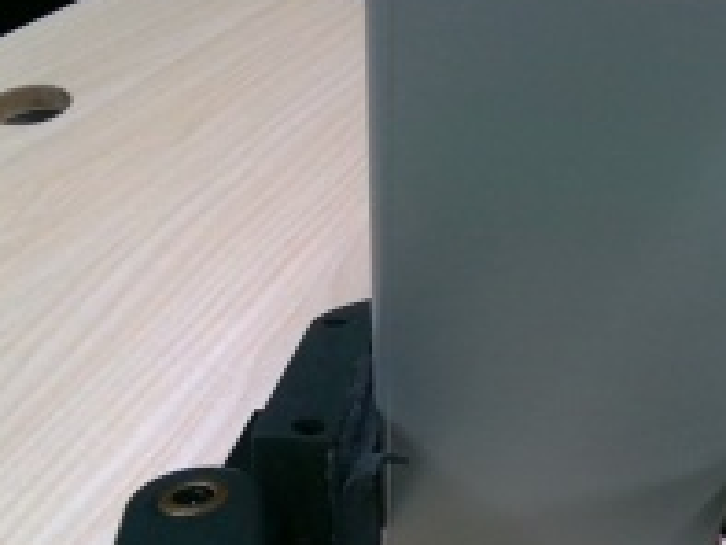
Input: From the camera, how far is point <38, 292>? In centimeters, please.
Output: 40
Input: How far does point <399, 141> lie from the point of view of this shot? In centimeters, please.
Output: 7
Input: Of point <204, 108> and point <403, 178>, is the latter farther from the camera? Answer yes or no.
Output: No.
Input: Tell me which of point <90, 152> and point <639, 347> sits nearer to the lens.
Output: point <639, 347>
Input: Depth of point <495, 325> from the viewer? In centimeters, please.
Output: 7
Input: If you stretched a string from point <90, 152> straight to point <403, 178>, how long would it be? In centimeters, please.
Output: 46
